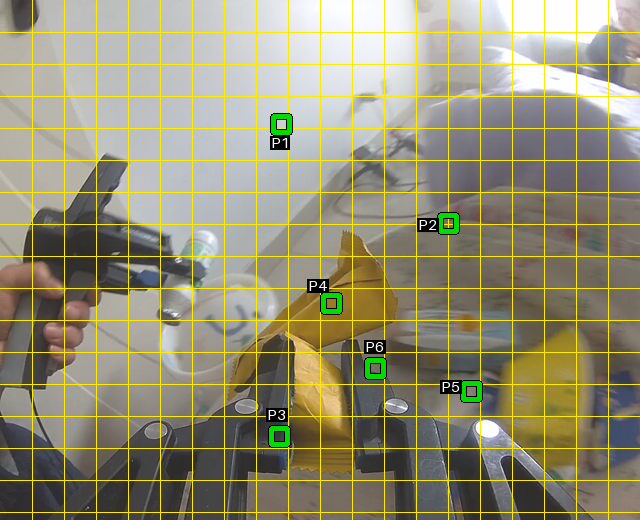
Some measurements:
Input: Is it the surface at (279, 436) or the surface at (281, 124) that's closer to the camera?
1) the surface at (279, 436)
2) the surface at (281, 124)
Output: 1) the surface at (279, 436)
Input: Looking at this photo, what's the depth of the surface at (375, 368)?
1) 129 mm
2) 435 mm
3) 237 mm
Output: 3) 237 mm
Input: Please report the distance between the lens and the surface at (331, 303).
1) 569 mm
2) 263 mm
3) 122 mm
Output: 3) 122 mm
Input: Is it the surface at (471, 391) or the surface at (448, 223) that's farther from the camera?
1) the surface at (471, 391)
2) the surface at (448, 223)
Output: 2) the surface at (448, 223)
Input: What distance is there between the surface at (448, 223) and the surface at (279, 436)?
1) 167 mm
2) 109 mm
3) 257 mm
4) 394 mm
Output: 3) 257 mm
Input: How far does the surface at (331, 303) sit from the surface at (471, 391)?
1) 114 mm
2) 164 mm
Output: 2) 164 mm
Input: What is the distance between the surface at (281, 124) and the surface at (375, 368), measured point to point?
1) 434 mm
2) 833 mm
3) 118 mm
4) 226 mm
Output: 2) 833 mm
